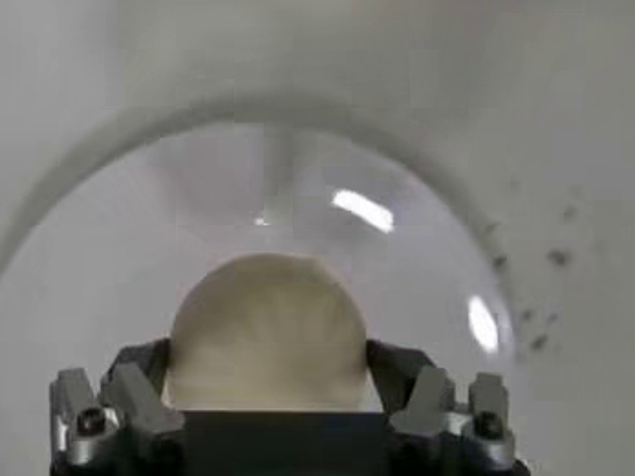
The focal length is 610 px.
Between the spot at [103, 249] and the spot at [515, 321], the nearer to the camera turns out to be the spot at [103, 249].
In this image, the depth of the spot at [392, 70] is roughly 0.379 m.
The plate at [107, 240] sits 0.324 m from the camera.
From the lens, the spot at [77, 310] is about 0.326 m away.
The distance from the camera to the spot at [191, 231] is 0.343 m.
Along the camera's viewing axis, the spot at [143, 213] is 0.329 m out.
